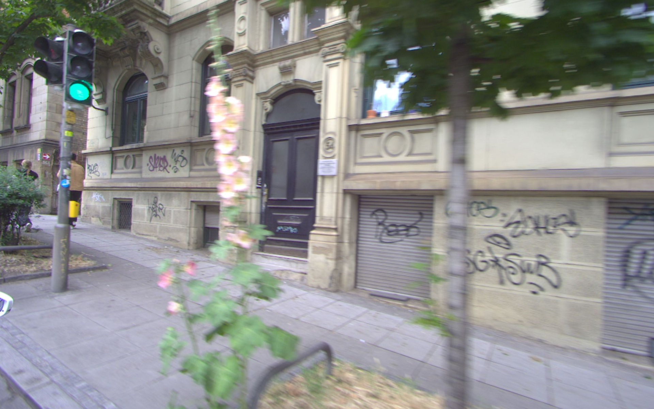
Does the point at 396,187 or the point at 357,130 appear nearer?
the point at 396,187

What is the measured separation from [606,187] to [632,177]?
0.24 metres

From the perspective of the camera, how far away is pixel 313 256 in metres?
5.36

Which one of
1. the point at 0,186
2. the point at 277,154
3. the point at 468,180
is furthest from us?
the point at 277,154

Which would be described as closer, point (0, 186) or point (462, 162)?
point (462, 162)

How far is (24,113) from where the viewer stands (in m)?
12.8

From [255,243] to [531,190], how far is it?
463 cm

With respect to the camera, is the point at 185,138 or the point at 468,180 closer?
the point at 468,180

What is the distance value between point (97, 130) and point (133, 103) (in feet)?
4.17

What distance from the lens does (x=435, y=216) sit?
466 cm

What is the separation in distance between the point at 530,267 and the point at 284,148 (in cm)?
497

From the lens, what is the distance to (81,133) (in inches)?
483

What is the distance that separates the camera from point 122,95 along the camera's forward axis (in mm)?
9352

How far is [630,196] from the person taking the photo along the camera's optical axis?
359cm

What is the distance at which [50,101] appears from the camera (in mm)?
11144

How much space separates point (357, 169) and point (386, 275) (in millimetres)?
1682

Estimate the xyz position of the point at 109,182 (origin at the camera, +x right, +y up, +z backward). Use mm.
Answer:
(-5914, 819, -9073)

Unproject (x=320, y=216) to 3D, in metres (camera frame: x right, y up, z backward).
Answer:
(-0.13, -0.04, -5.42)

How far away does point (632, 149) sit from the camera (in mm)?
3663

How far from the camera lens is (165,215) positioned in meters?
7.77

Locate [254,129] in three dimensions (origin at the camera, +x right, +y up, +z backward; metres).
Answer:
(-1.43, 1.56, -6.47)

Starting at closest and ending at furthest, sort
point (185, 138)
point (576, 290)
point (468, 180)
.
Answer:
point (468, 180), point (576, 290), point (185, 138)

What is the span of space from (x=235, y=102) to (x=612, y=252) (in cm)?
445
